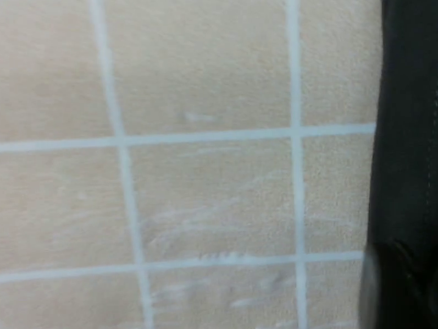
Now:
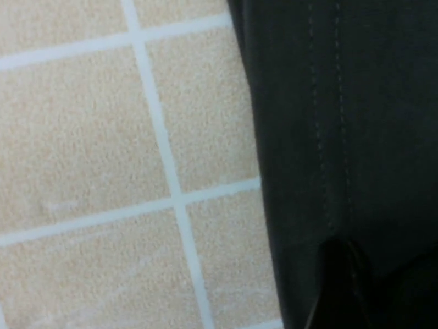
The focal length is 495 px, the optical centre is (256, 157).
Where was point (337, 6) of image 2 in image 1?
out of view
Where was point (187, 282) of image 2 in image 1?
[290, 204]
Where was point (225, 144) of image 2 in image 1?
[348, 87]
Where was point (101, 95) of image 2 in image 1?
[251, 26]
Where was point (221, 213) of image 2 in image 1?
[331, 149]
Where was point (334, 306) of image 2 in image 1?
on the gripper
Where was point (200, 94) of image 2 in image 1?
[336, 39]
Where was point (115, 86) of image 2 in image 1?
[264, 20]
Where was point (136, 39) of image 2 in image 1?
out of view
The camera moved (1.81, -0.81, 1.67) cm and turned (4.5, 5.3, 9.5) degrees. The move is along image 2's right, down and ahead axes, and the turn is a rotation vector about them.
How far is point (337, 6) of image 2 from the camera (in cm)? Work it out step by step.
Same point in image 1: out of view, so can't triangulate
Depth by eye ≈ 10.7 cm
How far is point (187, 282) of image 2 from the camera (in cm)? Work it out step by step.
Same point in image 1: (290, 204)
Lens distortion: small
Corrected for the turn = (290, 204) rotated by (-4.5, -5.3, -9.5) degrees = (255, 241)
Parallax in x = 255 − 187 = 68 px
Pixels from centre = 255 − 256 = -1 px
Depth = (focal length × move right − pixels from centre × move ahead) / parallax = (495 × 1.81 − (-1) × 1.67) / 68 = (895.95 − (-1.67)) / 68 = 897.62 / 68 = 13.2 cm
